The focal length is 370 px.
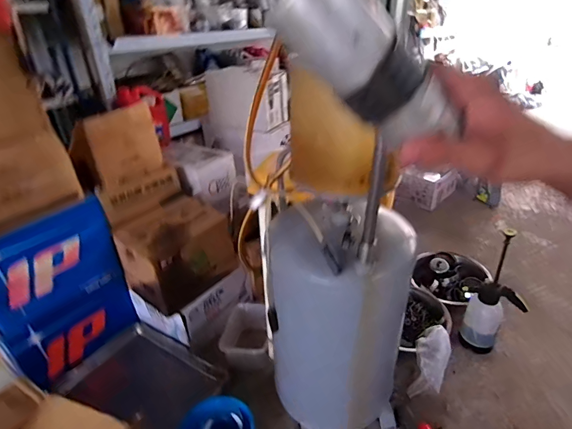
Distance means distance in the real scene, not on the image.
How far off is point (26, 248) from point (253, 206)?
2.277 feet

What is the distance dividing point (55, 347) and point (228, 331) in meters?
0.557

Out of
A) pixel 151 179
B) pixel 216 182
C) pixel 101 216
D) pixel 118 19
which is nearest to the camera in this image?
pixel 101 216

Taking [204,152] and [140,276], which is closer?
[140,276]

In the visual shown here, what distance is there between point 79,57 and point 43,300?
3.388 ft

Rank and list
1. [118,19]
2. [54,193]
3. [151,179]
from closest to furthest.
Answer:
1. [54,193]
2. [151,179]
3. [118,19]

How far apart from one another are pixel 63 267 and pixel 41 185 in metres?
0.281

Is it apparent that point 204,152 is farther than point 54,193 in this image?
Yes

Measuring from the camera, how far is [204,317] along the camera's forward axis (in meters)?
1.403

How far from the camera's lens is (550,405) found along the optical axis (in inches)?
45.81

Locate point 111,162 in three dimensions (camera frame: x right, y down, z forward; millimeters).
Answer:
(-612, -183, 1368)

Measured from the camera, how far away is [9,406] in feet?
3.170

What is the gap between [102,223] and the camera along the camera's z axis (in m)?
1.290

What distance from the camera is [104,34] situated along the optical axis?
162.2 cm

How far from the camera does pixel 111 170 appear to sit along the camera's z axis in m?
1.373

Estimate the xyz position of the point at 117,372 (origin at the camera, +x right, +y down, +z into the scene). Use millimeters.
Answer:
(-604, 572, 1396)

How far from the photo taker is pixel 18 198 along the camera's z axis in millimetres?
1063

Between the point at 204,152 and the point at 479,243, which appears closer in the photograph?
the point at 204,152

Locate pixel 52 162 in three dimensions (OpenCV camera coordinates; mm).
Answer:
(-650, -145, 1101)

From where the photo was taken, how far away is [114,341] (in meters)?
1.418

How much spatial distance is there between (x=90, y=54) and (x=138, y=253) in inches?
38.25

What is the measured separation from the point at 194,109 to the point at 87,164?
993 mm

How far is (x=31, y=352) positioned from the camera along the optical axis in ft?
4.033
